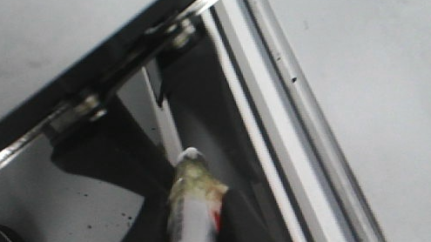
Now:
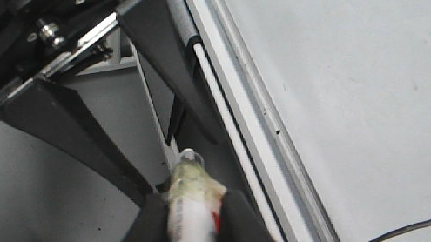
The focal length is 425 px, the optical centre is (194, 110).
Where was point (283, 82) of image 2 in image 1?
[304, 17]
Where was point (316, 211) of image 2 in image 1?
[339, 172]
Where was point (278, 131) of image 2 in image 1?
[294, 79]
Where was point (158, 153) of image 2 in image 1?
[147, 118]
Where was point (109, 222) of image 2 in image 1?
[96, 188]
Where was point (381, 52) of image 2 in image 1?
out of view
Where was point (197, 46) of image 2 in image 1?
out of view
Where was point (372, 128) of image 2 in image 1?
[429, 64]
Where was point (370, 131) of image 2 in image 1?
[426, 67]
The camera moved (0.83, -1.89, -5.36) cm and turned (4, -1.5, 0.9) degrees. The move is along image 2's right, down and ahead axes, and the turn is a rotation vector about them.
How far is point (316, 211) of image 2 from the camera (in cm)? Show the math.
Match in image 1: (339, 172)
Lens distortion: small
With the camera's turn undone = (339, 172) rotated by (-4, 1.5, -0.9) degrees = (355, 201)
Shift in x = 355 − 316 = 39 px
Pixels from centre = 355 − 194 = 161 px
Depth = (focal length × move right − pixels from centre × move ahead) / shift = (425 × 0.83 − 161 × (-5.36)) / 39 = (352.75 − (-862.96)) / 39 = 1215.71 / 39 = 31.2 cm
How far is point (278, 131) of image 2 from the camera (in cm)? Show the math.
Match in image 1: (294, 79)
Lens distortion: small
With the camera's turn undone = (294, 79) rotated by (-4, 1.5, -0.9) degrees = (305, 107)
Shift in x = 305 − 278 = 27 px
Pixels from centre = 305 − 194 = 111 px
Depth = (focal length × move right − pixels from centre × move ahead) / shift = (425 × 0.83 − 111 × (-5.36)) / 27 = (352.75 − (-594.96)) / 27 = 947.71 / 27 = 35.1 cm
